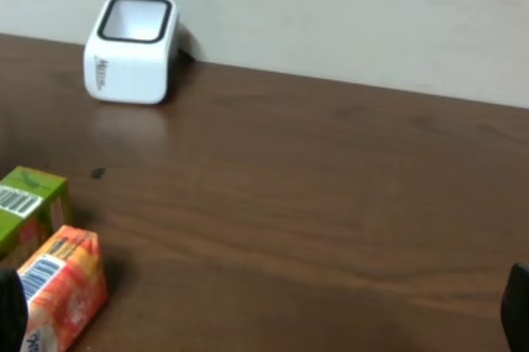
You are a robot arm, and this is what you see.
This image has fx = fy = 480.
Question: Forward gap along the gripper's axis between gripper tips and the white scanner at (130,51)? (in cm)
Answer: Roughly 40.4 cm

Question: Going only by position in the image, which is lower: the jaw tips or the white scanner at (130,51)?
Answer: The jaw tips

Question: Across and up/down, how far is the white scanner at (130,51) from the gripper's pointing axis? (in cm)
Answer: 13.2 cm left, then 5.1 cm down

